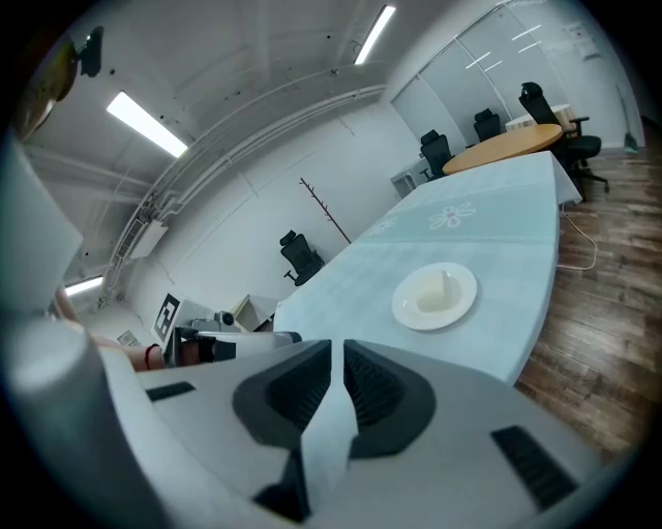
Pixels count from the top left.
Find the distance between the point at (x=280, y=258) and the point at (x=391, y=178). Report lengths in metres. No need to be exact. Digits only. 3.0
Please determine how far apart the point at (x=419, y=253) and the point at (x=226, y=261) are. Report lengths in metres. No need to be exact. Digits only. 3.2
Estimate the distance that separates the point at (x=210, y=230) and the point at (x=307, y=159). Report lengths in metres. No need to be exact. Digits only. 2.3
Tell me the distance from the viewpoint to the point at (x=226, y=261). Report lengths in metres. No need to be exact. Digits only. 2.6
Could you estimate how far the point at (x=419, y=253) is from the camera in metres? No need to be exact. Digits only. 0.4
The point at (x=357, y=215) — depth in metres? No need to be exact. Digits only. 3.1
